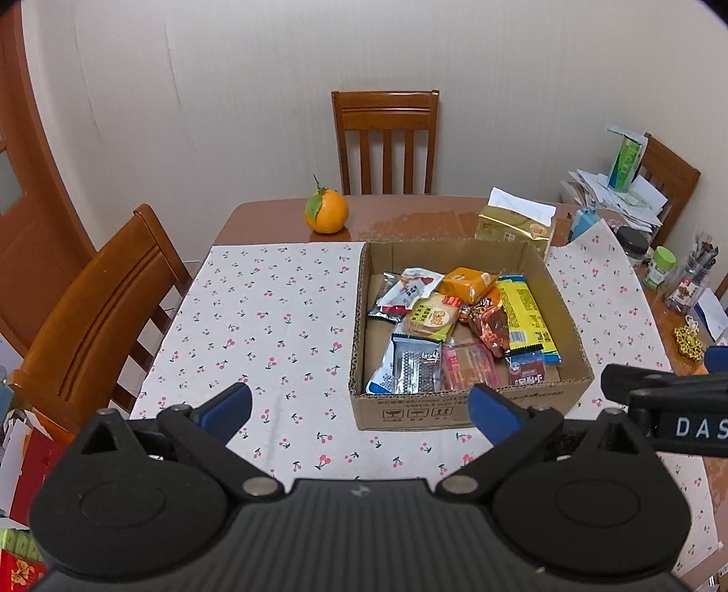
viewer distance to the surface at (211,185) ... 136.6 centimetres
the surface at (475,450)-to-surface at (215,325) depth gap ... 14.3 centimetres
line length the surface at (531,297) to the surface at (146,273) ... 61.9 centimetres
depth of the surface at (531,297) ... 43.9 centimetres
range to the surface at (146,273) ... 50.3 centimetres
depth at the surface at (300,90) ... 107.7 centimetres
measured depth of the surface at (382,311) ... 43.0 centimetres
